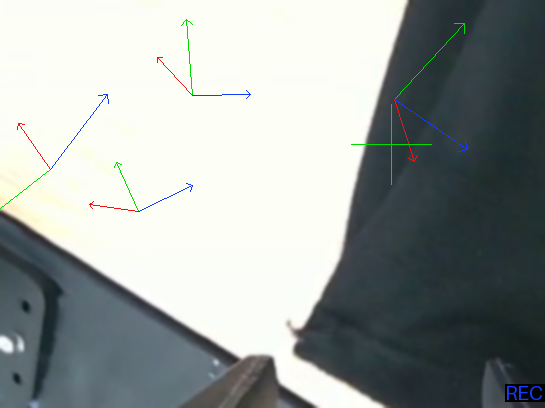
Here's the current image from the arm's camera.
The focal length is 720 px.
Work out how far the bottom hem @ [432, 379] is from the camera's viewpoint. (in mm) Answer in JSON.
{"result_mm": 234}
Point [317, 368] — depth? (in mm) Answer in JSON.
{"result_mm": 263}
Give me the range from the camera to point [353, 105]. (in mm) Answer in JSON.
{"result_mm": 237}
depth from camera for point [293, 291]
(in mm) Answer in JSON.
{"result_mm": 263}
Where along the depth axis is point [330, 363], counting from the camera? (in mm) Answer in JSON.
{"result_mm": 259}
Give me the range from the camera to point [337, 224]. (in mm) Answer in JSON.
{"result_mm": 248}
